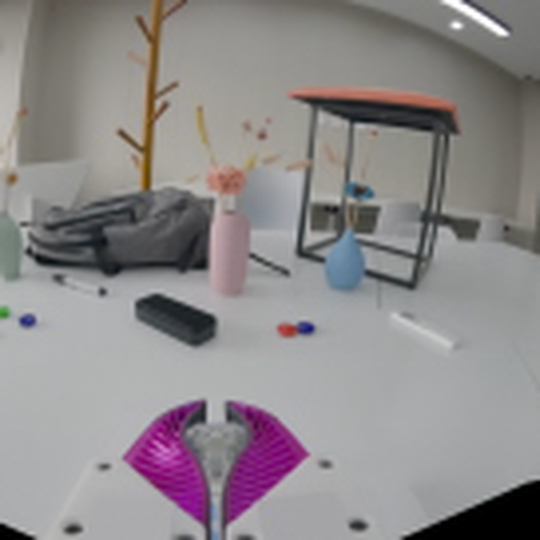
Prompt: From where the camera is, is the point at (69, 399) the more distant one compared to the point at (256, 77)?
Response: no

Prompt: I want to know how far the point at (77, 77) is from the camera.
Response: 2.23 metres

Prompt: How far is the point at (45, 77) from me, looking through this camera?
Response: 2.15 metres

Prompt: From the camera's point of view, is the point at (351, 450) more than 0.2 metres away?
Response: yes

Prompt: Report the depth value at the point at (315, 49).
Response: 2.59 metres

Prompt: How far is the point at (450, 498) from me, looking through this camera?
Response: 0.24 metres

